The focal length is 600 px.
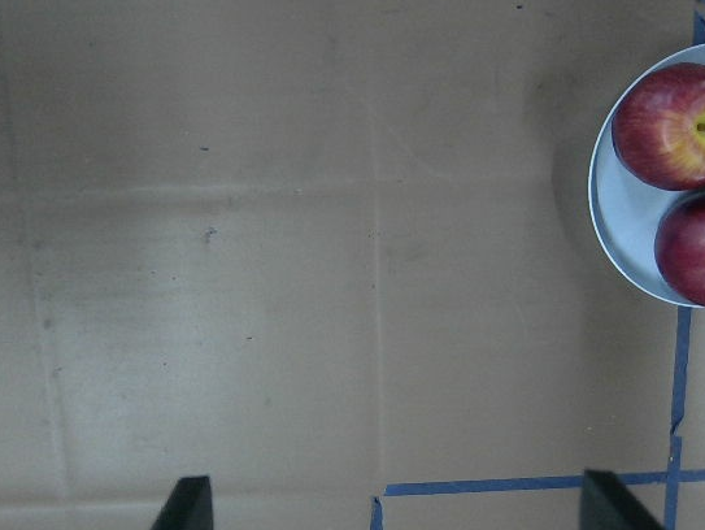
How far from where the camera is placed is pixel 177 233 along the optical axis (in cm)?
43.6

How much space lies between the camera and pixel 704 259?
388 millimetres

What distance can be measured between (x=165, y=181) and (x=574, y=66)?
0.299 meters

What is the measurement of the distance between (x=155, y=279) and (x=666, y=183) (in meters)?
0.355

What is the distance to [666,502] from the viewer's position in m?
0.482

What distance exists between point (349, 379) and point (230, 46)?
255 millimetres

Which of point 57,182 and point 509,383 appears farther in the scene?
point 509,383

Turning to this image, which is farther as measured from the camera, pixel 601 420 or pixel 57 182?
pixel 601 420

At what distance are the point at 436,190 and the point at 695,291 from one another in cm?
18.5

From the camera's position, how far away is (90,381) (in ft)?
1.486

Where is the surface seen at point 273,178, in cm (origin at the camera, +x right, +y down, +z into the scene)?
(-5.7, -6.2, 43.1)

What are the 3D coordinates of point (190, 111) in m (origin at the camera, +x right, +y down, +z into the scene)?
(-0.113, -0.108, 0.421)

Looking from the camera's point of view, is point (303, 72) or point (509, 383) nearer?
point (303, 72)

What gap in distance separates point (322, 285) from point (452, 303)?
0.320ft

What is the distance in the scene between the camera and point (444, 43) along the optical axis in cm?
41.8

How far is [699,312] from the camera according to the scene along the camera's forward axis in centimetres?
45.6

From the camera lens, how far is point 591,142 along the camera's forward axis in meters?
0.432

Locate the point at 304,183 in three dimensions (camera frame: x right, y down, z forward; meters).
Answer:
(-0.034, -0.058, 0.432)

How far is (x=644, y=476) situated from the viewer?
0.478 meters

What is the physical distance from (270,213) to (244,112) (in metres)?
0.073

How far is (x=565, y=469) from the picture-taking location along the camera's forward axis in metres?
0.475
